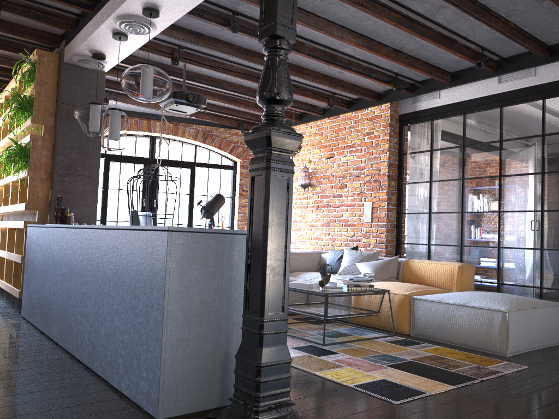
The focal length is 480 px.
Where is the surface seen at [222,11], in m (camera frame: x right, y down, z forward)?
(-0.49, -1.72, 4.15)

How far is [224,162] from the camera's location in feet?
151

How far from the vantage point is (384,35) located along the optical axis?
4478 millimetres

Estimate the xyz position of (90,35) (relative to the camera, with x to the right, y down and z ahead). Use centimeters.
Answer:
(-156, -147, 400)

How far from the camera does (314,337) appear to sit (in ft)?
13.0

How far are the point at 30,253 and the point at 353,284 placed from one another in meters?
2.81

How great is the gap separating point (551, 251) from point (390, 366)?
2493mm

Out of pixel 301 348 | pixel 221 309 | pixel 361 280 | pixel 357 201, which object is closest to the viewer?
pixel 221 309

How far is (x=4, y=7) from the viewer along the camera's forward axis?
13.2 ft

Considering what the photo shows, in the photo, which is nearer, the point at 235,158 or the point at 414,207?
the point at 414,207

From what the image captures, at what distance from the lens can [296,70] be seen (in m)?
5.33

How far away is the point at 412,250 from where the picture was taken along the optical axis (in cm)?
591

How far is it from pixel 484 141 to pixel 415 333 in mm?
2344

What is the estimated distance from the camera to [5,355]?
10.0ft

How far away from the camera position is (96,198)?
15.8 ft

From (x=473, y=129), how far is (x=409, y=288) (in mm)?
2057

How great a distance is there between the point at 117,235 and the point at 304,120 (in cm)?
509

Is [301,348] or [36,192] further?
[36,192]

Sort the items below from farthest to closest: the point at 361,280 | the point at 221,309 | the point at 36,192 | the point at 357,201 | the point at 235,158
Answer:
the point at 235,158 → the point at 357,201 → the point at 36,192 → the point at 361,280 → the point at 221,309

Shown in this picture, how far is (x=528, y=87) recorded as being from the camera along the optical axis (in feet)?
16.1

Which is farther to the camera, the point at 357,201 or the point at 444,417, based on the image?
the point at 357,201

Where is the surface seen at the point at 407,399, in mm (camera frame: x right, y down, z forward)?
(659, 963, 2490)

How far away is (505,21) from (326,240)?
11.9 ft
